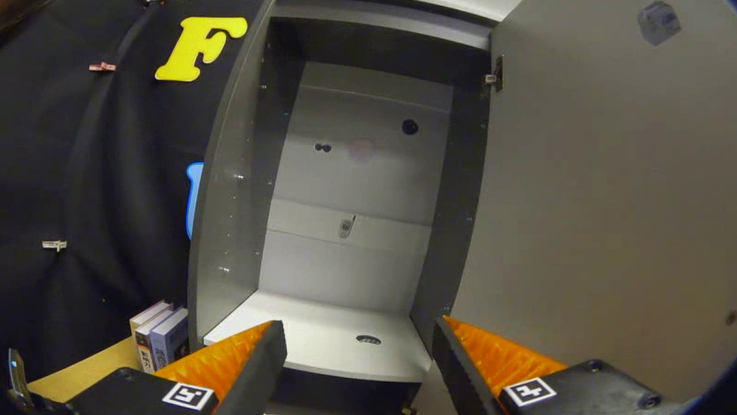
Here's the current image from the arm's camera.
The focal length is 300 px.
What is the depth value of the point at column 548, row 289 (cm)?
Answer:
Roughly 22.1 cm
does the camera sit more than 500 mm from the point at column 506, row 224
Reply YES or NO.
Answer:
NO
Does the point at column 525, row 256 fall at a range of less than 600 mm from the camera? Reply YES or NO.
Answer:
YES
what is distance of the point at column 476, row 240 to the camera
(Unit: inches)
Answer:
Roughly 15.5 in
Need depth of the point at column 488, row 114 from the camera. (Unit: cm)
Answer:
Roughly 41.9 cm
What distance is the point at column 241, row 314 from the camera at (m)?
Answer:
Roughly 0.486 m
